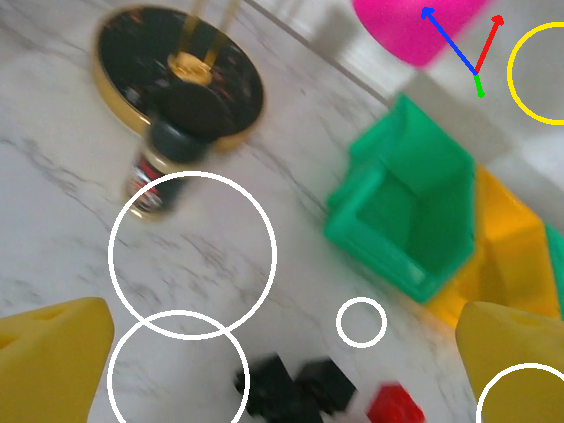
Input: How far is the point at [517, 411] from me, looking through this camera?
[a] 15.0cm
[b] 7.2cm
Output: b
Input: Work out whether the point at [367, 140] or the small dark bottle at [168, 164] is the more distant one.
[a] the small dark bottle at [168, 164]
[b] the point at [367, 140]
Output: b
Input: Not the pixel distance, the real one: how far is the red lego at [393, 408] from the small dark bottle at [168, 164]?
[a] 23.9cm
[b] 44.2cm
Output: a
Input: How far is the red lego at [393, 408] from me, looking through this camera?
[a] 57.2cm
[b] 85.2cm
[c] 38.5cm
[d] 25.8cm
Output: d
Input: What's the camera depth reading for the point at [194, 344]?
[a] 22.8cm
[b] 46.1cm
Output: a
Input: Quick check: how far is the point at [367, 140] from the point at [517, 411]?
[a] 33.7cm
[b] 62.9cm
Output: a
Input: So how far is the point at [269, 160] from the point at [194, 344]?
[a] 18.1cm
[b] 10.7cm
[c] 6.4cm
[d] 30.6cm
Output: a
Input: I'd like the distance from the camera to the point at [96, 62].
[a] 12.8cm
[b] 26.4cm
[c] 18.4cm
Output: b
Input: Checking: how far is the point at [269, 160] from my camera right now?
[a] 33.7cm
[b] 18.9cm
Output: a
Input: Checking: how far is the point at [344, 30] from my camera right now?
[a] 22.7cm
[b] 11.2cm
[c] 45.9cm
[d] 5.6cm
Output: c
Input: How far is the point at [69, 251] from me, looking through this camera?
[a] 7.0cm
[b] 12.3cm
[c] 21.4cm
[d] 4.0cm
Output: c
